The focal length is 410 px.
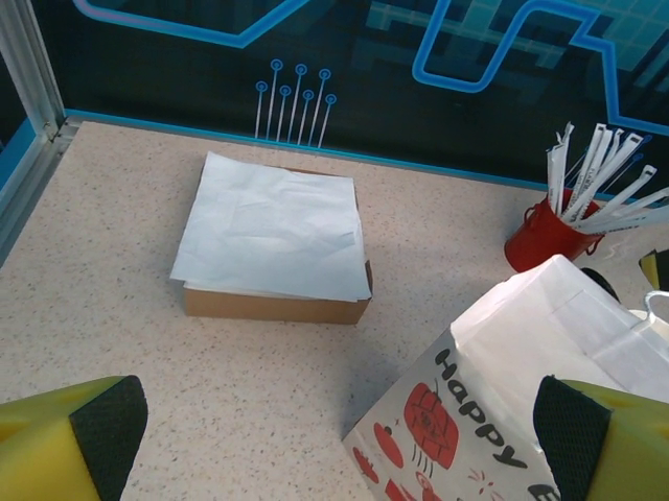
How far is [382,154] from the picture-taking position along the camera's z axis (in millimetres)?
748

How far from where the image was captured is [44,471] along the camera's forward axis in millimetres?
63

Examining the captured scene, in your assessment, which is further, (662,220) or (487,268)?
(487,268)

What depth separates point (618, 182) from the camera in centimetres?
83.1

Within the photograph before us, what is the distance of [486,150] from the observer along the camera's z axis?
0.75 metres

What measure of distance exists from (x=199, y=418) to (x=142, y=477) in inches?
2.61

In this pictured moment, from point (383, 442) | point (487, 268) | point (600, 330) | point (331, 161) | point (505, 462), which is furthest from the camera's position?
point (331, 161)

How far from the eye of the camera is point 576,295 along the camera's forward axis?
26.5cm

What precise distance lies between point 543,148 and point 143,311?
724 millimetres

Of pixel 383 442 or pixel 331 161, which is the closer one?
pixel 383 442

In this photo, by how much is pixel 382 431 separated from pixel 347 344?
0.17m

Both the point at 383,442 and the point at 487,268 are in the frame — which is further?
the point at 487,268

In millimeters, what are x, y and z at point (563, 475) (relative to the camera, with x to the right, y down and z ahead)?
(47, 46, 82)

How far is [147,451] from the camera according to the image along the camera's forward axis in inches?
14.65

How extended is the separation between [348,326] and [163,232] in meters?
0.27

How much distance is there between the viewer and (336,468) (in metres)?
0.40

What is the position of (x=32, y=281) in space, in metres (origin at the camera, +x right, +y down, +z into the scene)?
(-0.333, 0.035, 0.445)

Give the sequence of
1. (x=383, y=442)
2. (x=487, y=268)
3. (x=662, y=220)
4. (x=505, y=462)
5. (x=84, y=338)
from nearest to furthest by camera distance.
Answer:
1. (x=505, y=462)
2. (x=383, y=442)
3. (x=84, y=338)
4. (x=662, y=220)
5. (x=487, y=268)

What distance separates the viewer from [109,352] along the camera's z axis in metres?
0.42

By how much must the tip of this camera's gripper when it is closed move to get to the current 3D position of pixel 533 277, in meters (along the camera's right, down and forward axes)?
(0.126, -0.017, 0.166)

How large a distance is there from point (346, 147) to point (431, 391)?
1.840 ft

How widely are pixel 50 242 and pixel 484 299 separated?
49.1 cm

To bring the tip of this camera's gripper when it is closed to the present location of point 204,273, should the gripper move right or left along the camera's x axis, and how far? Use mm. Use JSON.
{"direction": "left", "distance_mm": 139}

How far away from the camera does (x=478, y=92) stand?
65.9cm

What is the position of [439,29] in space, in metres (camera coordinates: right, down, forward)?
(0.151, -0.316, 0.578)

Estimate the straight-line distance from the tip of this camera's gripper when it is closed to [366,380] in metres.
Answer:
0.39

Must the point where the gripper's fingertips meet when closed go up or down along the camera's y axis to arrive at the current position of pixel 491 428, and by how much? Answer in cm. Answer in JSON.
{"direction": "down", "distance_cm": 5.5}
